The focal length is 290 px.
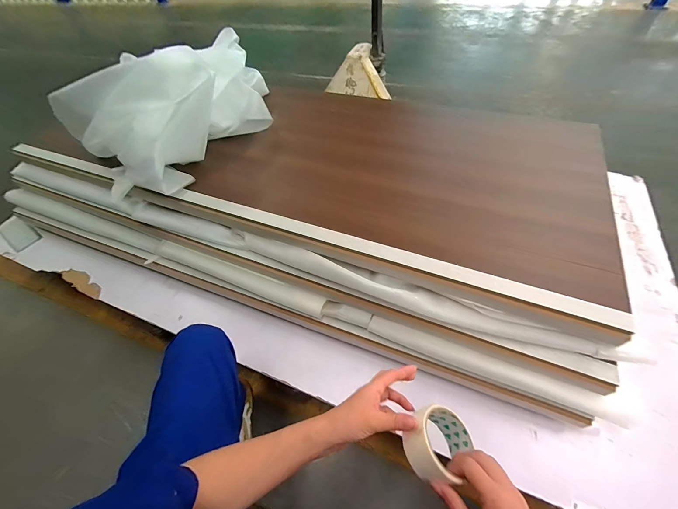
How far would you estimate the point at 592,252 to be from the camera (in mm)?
658

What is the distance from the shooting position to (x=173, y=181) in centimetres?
86.2

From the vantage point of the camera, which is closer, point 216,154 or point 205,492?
point 205,492

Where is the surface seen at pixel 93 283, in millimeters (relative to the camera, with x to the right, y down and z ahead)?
(-948, 112, 1102)

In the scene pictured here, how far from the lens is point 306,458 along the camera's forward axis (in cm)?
35.6

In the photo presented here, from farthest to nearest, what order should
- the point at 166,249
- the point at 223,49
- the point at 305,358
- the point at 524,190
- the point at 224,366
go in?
the point at 223,49
the point at 166,249
the point at 524,190
the point at 305,358
the point at 224,366

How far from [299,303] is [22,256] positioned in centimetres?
137.2

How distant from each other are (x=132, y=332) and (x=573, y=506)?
4.629 ft

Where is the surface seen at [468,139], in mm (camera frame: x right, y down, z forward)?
(552, -490, 1214)

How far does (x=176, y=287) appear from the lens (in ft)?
3.356

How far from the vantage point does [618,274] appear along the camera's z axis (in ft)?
1.961

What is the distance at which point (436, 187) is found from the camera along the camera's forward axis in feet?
3.118

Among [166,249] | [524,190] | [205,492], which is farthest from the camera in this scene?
[166,249]

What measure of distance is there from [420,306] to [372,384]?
0.287m

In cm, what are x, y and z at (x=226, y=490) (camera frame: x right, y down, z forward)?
(-13.0, 27.2, 32.8)

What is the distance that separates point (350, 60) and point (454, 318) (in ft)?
4.303

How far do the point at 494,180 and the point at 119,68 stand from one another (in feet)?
4.387

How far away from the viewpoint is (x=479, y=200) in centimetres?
90.1

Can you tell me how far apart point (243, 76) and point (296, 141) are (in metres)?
0.410

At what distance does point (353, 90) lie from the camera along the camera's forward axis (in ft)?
4.711

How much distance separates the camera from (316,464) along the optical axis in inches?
31.56

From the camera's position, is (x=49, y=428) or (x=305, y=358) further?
(x=49, y=428)

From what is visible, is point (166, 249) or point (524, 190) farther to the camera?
point (166, 249)
